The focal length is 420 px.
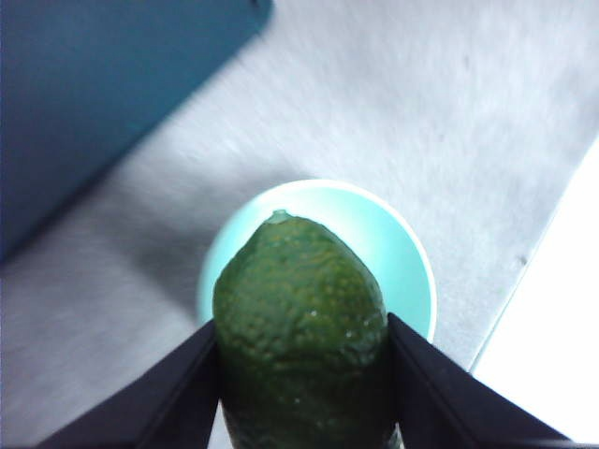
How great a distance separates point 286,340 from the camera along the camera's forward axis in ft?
0.311

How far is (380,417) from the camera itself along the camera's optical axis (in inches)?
3.87

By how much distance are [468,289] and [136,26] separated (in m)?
0.281

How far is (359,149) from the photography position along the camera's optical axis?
297 millimetres

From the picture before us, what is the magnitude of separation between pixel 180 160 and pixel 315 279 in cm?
18.7

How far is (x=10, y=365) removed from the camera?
218mm

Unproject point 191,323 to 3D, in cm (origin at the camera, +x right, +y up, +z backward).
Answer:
(-6.6, -5.6, -24.5)

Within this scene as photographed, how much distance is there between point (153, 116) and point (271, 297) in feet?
0.661

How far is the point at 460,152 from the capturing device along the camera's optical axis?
0.318 m

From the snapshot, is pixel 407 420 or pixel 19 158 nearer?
pixel 407 420

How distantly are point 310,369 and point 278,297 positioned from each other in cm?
1.8

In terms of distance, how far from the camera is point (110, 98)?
260mm

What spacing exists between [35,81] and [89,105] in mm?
33

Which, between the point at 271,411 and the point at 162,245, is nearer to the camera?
the point at 271,411

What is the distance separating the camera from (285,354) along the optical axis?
94 millimetres

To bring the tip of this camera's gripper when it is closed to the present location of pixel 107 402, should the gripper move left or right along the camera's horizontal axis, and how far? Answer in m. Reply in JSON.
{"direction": "left", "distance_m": 0.038}

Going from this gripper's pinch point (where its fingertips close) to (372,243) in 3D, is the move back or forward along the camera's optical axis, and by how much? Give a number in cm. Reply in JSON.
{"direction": "forward", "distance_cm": 12.6}

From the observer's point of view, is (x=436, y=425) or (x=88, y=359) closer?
(x=436, y=425)

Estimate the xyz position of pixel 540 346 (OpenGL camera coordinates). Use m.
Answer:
(0.164, -0.085, -0.299)

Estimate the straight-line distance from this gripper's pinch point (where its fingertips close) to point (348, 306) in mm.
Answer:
27

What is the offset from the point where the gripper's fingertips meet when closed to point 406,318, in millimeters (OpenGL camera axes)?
(54, -22, -110)

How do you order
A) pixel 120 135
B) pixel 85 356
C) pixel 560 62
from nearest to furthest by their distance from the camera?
pixel 85 356
pixel 120 135
pixel 560 62

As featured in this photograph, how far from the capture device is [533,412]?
286 mm

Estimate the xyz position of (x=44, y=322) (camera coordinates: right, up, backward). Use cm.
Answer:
(-13.9, -5.2, -22.6)

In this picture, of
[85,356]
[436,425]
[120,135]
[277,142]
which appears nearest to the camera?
[436,425]

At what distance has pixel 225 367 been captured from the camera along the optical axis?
10.4cm
